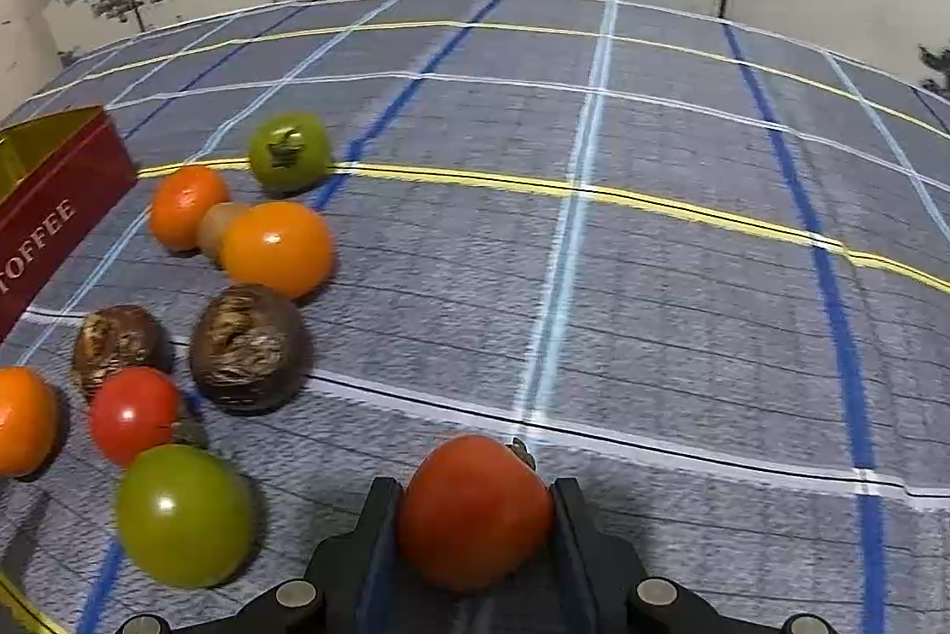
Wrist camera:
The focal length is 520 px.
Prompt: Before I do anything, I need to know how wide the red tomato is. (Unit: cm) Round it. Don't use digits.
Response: three centimetres

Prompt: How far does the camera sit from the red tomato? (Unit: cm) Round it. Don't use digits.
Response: ten centimetres

